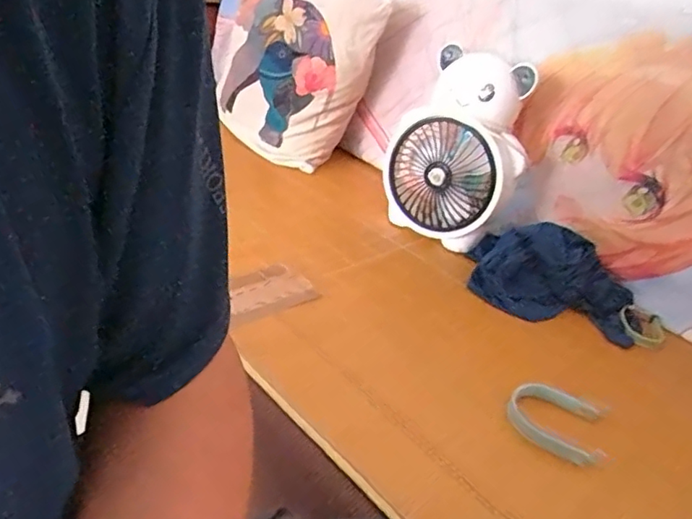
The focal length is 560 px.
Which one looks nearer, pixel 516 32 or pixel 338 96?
pixel 516 32

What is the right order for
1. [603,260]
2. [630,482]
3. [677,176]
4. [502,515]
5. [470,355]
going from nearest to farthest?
[502,515]
[630,482]
[470,355]
[677,176]
[603,260]

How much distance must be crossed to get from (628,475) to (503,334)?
22.9 cm

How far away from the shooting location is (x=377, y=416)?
0.58 metres

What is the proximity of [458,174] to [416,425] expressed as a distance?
484 millimetres

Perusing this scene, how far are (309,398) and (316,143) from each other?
63.3 cm

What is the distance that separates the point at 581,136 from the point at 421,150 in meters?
0.25

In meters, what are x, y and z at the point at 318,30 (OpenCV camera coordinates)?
(-0.052, -0.434, 1.066)

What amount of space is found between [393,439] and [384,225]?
0.48 meters

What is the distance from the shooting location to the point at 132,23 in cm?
19.2

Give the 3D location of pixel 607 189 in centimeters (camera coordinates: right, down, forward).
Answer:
(40.1, -10.7, 86.4)

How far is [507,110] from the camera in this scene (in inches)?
34.80

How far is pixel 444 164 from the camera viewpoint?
919 millimetres

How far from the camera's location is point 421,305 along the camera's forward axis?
0.77 metres

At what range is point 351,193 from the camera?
1.06 m

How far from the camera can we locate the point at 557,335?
788 mm

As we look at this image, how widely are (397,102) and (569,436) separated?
725mm

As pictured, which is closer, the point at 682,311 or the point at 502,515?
the point at 502,515

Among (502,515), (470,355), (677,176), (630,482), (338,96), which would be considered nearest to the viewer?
(502,515)

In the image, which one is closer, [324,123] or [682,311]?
[682,311]

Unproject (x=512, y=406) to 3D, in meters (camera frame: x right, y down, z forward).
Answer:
(0.188, 0.166, 0.635)

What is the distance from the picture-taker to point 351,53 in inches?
40.80

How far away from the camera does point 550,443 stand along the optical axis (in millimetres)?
599
